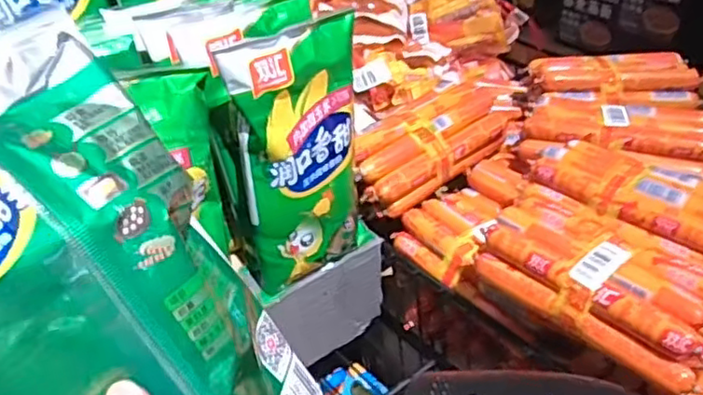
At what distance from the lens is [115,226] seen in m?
0.186

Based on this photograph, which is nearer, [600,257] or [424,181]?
[600,257]

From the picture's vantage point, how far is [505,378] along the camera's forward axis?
21.2 centimetres

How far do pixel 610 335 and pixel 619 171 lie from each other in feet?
0.469

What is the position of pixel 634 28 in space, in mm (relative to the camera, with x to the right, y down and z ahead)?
(883, -529, 1910)

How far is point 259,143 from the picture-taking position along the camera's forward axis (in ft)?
1.384

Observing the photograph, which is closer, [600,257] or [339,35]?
[600,257]

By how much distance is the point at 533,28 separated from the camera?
224.6 cm

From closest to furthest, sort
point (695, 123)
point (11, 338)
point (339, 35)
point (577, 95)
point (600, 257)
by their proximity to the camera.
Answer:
1. point (11, 338)
2. point (600, 257)
3. point (339, 35)
4. point (695, 123)
5. point (577, 95)

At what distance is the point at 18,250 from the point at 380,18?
2.087 feet

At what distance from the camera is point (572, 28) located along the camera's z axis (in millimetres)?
2099

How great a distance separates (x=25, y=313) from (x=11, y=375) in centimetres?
1.6

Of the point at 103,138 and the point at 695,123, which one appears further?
the point at 695,123

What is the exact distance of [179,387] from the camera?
0.199 meters

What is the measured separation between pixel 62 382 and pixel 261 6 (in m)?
0.322

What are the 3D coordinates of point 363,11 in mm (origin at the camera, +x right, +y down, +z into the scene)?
(15, -218, 746)

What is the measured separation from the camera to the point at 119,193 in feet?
0.621

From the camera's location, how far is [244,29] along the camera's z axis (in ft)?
1.442

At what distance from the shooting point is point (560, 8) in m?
2.109

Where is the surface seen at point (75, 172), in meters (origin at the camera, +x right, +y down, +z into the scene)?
(-0.077, -0.007, 0.187)

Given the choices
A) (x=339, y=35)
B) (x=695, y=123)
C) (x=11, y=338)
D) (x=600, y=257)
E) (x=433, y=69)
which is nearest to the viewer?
(x=11, y=338)

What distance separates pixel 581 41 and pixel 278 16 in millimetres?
1887

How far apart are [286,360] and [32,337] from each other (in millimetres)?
98
